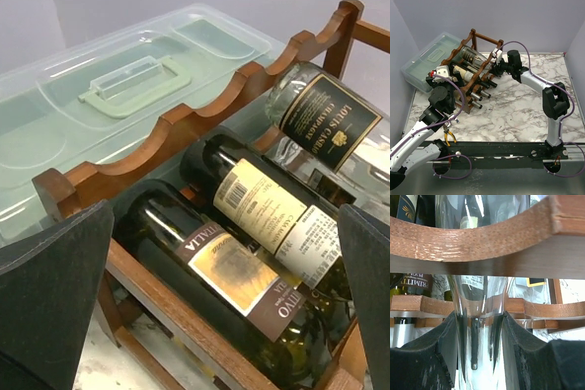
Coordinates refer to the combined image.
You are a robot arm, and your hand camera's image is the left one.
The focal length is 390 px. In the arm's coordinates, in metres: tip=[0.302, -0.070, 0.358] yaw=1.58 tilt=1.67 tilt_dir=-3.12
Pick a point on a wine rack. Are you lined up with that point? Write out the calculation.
Wine rack: at (179, 128)
Spot straight below the gripper: (211, 320)
Gap right in the picture ≈ -0.036 m
Gap up in the picture ≈ 0.163 m
Picture right, in the arm's axes = (cos(yaw), sin(yaw)) = (cos(1.58), sin(1.58)) = (-0.009, 1.000)
Picture up, in the arm's axes = (-sin(yaw), cos(yaw)) = (-1.000, -0.009)
Move = gap right * picture right + gap up * picture up = -0.036 * (-0.009, 1.000) + 0.163 * (-1.000, -0.009) = (-0.163, -0.037) m
Target = tip + move = (0.302, -0.070) + (-0.163, -0.037) = (0.139, -0.107) m
Length of the move = sqrt((-0.163)^2 + (-0.037)^2) = 0.167 m
Lined up (within 0.02 m)? 0.167 >= 0.02, so no
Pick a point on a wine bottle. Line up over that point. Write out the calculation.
Wine bottle: at (388, 154)
Spot straight below the gripper: (211, 320)
Gap right in the picture ≈ 0.158 m
Gap up in the picture ≈ 0.172 m
Picture right, in the arm's axes = (cos(yaw), sin(yaw)) = (cos(1.58), sin(1.58)) = (-0.009, 1.000)
Picture up, in the arm's axes = (-sin(yaw), cos(yaw)) = (-1.000, -0.009)
Move = gap right * picture right + gap up * picture up = 0.158 * (-0.009, 1.000) + 0.172 * (-1.000, -0.009) = (-0.173, 0.156) m
Target = tip + move = (0.302, -0.070) + (-0.173, 0.156) = (0.129, 0.086) m
Length of the move = sqrt((-0.173)^2 + 0.156^2) = 0.233 m
Already lined up (within 0.02 m)? 0.233 >= 0.02, so no
